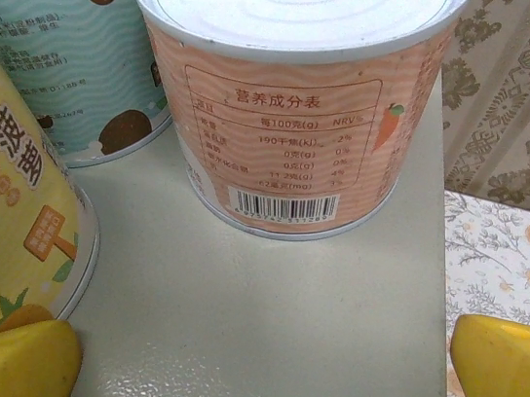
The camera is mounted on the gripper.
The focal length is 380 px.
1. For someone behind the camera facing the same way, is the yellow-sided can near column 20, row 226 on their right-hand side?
no
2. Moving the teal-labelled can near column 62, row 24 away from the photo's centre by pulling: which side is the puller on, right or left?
left
